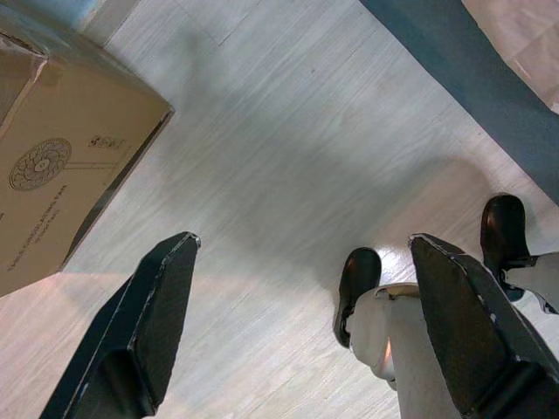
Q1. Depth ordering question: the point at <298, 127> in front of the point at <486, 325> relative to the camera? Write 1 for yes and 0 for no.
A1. 0

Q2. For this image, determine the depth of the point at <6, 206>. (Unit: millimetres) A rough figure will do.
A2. 420

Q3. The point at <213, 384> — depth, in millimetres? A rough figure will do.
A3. 694

